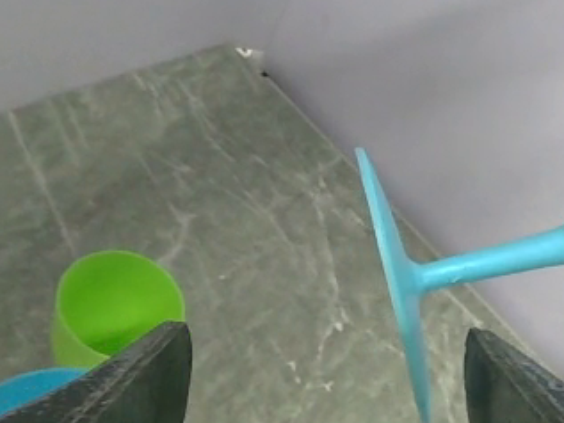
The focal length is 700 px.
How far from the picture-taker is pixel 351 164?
0.899m

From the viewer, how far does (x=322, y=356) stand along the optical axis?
702 millimetres

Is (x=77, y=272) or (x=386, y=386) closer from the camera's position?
(x=77, y=272)

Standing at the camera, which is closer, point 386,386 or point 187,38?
point 386,386

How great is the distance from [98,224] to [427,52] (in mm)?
419

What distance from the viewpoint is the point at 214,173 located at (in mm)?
796

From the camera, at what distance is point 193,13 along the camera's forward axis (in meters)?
0.829

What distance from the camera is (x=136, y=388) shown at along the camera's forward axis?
11.4 cm

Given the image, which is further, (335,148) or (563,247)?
(335,148)

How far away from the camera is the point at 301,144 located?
2.896ft

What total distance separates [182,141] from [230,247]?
148mm

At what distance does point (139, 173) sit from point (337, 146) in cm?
27.6

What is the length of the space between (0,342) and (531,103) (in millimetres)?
577

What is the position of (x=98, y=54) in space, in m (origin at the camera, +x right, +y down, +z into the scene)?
(-0.195, -0.168, 0.773)

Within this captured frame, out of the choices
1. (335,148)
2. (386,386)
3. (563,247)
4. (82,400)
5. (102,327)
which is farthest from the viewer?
(335,148)

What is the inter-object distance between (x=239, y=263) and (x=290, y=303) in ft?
0.222

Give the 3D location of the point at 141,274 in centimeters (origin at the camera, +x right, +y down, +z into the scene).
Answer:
(-9.8, 4.5, 49.7)

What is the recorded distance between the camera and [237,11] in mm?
888

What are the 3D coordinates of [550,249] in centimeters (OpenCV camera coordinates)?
(6.9, 1.0, 17.4)

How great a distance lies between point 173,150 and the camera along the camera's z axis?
0.793m

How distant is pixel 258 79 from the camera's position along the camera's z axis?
92.9 cm

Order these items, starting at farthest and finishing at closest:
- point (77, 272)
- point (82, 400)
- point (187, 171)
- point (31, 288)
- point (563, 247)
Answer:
1. point (187, 171)
2. point (31, 288)
3. point (77, 272)
4. point (563, 247)
5. point (82, 400)

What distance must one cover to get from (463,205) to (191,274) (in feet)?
1.181
